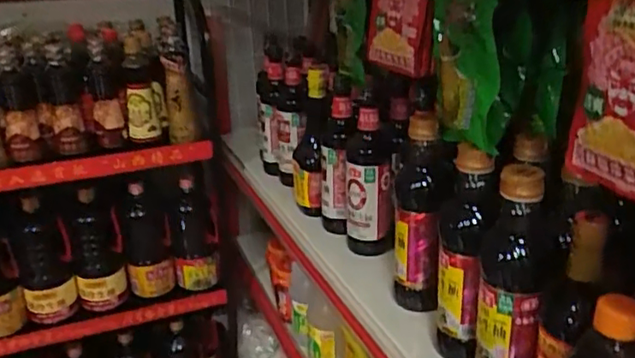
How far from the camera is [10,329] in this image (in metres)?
1.264

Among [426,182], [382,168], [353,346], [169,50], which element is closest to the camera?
[426,182]

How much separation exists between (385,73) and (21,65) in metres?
0.707

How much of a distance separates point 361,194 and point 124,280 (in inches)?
26.13

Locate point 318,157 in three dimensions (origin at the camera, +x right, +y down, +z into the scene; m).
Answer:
(0.002, -0.037, 1.018)

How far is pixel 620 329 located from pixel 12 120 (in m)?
1.067

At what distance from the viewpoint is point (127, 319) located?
4.431 ft

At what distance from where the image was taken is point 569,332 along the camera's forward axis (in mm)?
571

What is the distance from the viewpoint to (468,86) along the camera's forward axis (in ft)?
2.087

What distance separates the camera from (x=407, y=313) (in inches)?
33.00

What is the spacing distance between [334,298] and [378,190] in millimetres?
185

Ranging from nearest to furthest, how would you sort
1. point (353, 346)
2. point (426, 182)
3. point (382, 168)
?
1. point (426, 182)
2. point (382, 168)
3. point (353, 346)

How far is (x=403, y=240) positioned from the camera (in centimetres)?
80.5

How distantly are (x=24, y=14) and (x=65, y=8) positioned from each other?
0.097 m

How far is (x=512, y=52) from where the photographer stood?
61.5cm

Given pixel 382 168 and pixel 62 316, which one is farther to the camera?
pixel 62 316

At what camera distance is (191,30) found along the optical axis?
1.287 meters

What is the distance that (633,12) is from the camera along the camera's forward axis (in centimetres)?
42.9

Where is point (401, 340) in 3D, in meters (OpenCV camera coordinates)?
(0.116, 0.222, 0.826)

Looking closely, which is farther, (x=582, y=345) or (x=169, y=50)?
(x=169, y=50)

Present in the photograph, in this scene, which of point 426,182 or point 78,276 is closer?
point 426,182

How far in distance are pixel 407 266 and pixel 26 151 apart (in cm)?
74.8

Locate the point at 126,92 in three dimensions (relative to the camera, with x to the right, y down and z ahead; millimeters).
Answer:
(-371, -168, 1165)
